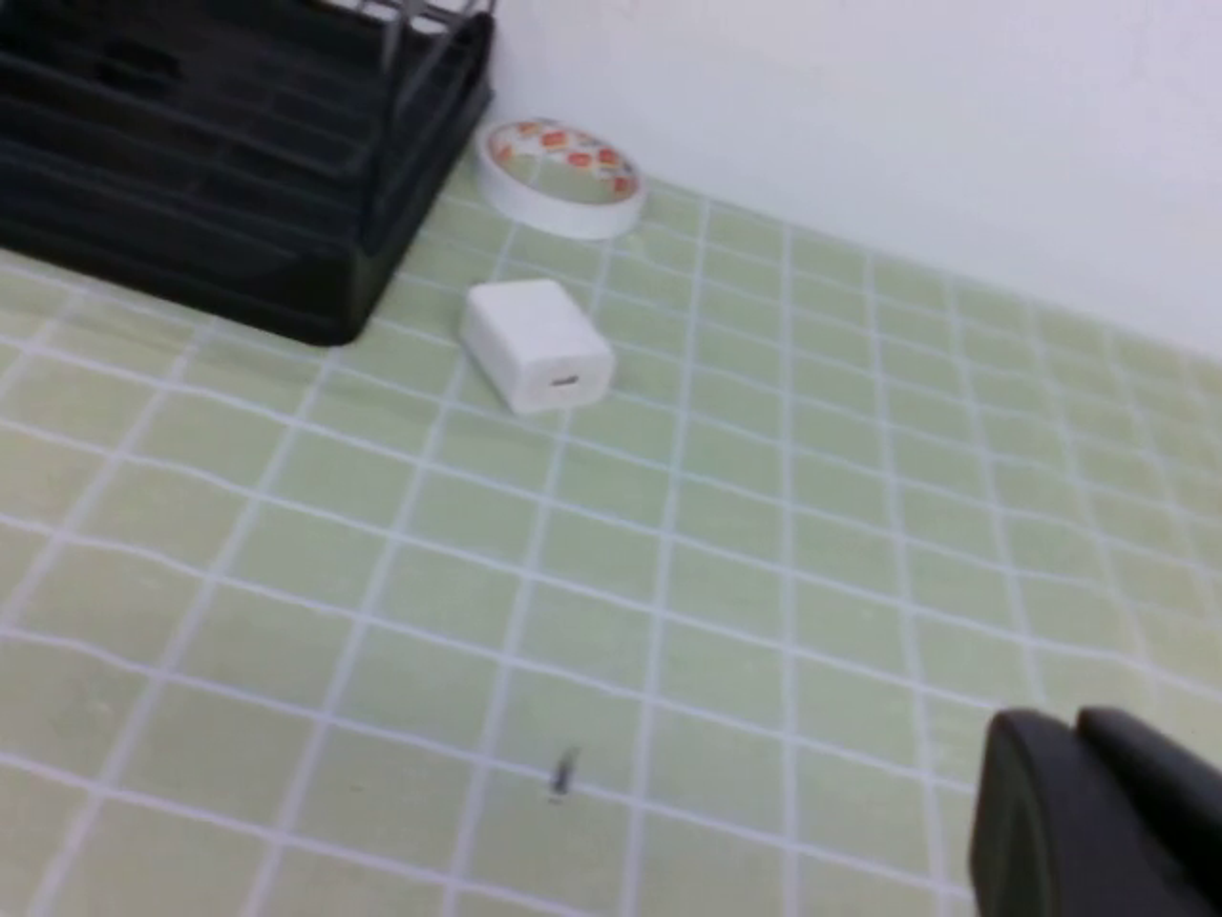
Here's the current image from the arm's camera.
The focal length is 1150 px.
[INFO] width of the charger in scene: 5.2cm
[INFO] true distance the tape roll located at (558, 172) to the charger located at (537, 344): 21.4cm
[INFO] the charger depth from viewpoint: 48.3cm
